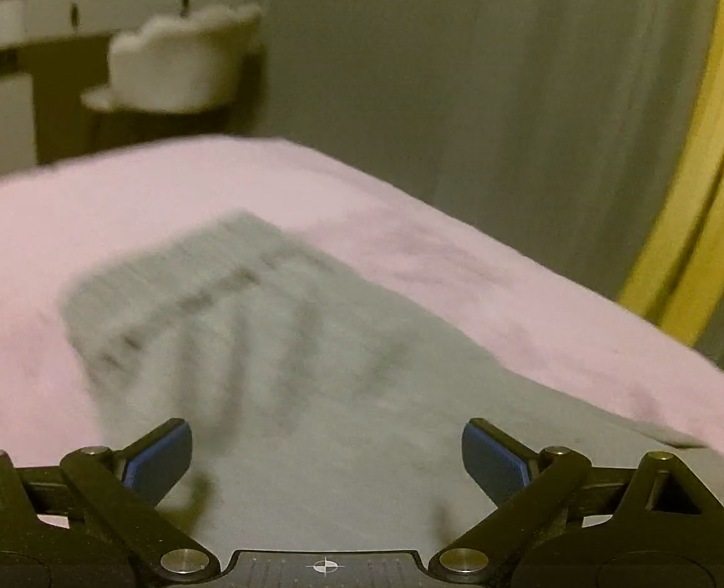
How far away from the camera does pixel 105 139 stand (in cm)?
113.0

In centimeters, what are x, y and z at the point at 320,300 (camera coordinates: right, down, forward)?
(-2.2, 0.3, 25.2)

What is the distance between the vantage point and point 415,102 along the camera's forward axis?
3.611 ft

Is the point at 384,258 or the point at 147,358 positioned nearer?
the point at 147,358

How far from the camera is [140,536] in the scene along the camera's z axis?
0.202ft

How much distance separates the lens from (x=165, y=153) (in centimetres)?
56.0

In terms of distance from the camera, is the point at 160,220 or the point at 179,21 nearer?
the point at 160,220

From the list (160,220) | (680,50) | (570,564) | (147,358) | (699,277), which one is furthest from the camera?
(699,277)

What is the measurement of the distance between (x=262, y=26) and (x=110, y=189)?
101.7 cm

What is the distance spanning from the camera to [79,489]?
7.1 centimetres

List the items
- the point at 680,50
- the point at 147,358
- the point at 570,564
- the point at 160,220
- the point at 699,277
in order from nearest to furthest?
the point at 570,564 → the point at 147,358 → the point at 160,220 → the point at 680,50 → the point at 699,277

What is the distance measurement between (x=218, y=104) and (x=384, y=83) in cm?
45.5

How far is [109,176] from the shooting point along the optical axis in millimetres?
481

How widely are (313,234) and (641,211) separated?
853mm

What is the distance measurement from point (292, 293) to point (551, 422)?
0.157 meters

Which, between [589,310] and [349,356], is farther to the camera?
[589,310]

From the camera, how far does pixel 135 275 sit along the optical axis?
0.228m

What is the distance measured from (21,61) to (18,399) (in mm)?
1069

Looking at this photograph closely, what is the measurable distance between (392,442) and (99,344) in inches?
5.87

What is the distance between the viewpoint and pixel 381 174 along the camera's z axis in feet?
4.015

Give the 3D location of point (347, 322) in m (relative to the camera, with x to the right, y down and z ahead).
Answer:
(-0.008, 0.015, 0.251)

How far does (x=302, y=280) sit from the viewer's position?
255 millimetres

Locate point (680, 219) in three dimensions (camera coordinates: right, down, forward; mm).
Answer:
(715, -169, 877)
